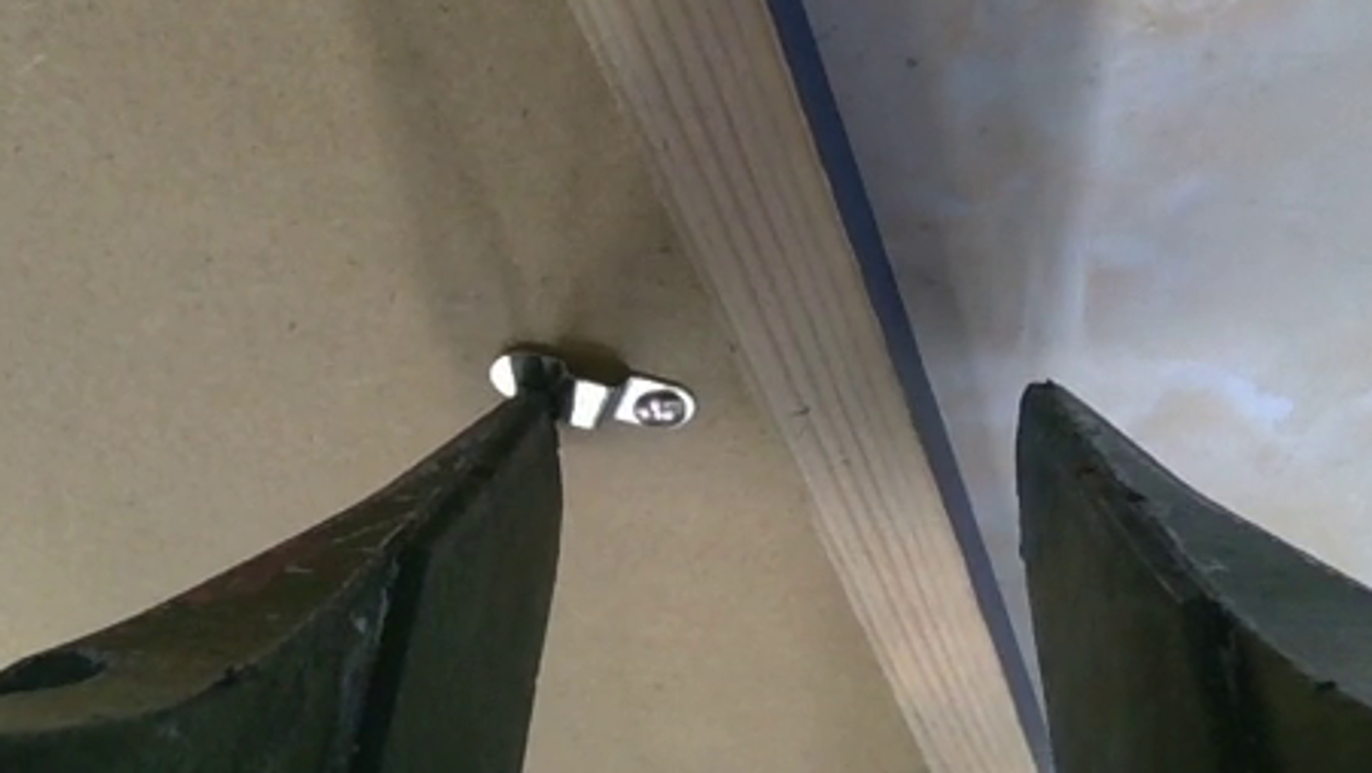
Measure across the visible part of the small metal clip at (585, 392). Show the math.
Physical size: about 2.3 cm
Endpoints: (490, 376), (690, 411)
Size in the image = sqrt((690 - 490)^2 + (411 - 376)^2) = 203 px
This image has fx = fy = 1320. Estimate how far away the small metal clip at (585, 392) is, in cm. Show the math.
Depth = focal length * physical size / size in the image = 1320 * 2.3 / 203 = 15.0 cm
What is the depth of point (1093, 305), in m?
0.155
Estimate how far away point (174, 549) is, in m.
0.167
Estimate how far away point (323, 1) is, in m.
0.118
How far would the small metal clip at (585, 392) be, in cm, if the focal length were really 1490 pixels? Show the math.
Depth = focal length * physical size / size in the image = 1490 * 2.3 / 203 = 16.9 cm
